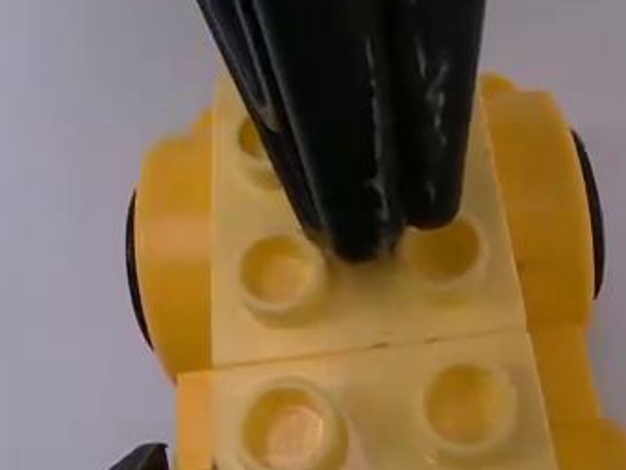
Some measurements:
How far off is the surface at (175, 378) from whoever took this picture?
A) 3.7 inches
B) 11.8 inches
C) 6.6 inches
A) 3.7 inches
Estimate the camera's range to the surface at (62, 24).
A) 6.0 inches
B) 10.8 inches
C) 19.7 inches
A) 6.0 inches
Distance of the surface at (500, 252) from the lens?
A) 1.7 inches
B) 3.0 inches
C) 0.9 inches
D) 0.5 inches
B) 3.0 inches
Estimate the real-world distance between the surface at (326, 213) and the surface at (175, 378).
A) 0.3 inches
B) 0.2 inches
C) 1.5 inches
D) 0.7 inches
C) 1.5 inches
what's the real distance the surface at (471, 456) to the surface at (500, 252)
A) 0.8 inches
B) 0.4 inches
A) 0.8 inches
